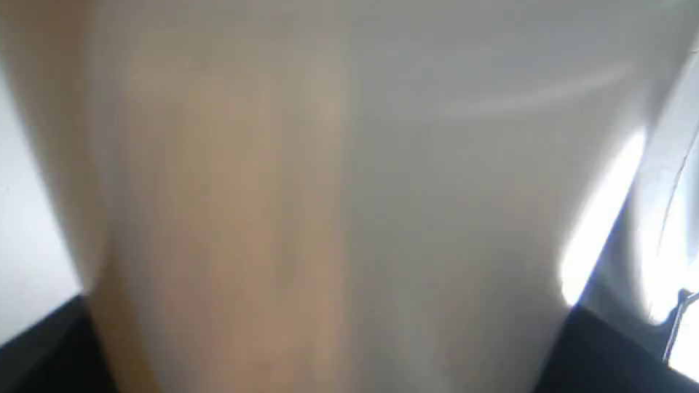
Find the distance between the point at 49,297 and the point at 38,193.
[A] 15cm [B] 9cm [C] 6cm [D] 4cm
C
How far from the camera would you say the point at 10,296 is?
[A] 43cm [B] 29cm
B
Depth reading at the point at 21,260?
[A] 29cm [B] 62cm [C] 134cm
A
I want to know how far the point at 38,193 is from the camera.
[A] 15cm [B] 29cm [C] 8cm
B
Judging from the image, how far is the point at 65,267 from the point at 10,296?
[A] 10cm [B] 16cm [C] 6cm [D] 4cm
D
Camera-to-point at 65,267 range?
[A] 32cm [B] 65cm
A
